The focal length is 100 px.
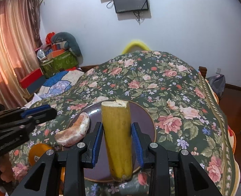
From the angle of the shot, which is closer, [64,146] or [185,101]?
[64,146]

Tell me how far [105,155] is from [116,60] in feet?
1.599

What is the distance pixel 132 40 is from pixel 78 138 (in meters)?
1.332

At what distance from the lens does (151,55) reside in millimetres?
509

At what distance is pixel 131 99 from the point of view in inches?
13.02

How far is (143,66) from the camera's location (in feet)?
1.505

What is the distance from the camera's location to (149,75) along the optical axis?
421mm

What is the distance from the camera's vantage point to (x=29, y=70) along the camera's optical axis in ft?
3.815

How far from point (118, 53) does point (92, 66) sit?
0.631 metres

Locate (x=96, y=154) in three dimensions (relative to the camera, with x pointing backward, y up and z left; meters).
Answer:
(-0.073, -0.044, 0.018)

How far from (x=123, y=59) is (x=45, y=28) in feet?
6.710

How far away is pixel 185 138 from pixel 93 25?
1571mm

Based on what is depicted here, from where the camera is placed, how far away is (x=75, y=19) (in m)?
1.153

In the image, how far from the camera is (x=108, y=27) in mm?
1157

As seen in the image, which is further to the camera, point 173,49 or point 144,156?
point 173,49

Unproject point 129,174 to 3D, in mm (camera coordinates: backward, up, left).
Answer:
(-108, -96, -12)

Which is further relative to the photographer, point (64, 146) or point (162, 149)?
point (64, 146)

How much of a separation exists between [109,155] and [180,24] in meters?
1.411

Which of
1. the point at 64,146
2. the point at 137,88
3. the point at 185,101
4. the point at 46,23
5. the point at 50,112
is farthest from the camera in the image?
the point at 46,23

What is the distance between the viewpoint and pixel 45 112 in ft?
0.419

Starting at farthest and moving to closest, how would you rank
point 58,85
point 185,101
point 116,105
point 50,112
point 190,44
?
point 190,44 → point 58,85 → point 185,101 → point 50,112 → point 116,105

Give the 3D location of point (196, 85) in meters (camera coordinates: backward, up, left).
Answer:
(-0.335, 0.050, -0.303)

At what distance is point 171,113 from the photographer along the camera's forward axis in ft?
0.773
